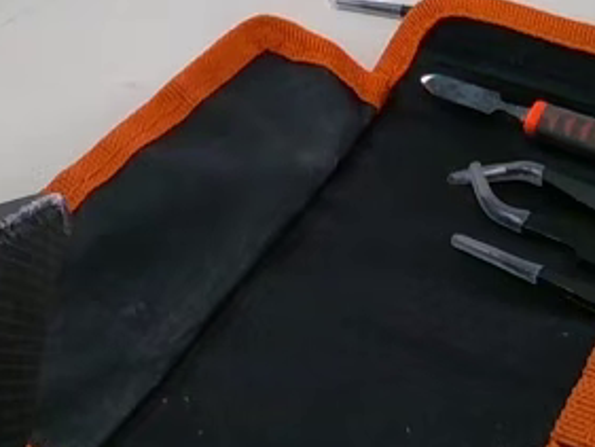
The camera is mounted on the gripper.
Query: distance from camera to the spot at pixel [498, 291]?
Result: 20.2 cm.
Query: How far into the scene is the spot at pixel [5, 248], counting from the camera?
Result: 8.0 cm.
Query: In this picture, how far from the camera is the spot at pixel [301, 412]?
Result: 18.7 cm.
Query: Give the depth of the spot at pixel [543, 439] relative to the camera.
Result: 18.0 cm.
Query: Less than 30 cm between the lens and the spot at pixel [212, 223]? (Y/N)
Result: Y.
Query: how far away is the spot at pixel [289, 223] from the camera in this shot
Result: 22.3 cm.
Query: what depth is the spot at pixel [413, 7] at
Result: 26.9 cm.
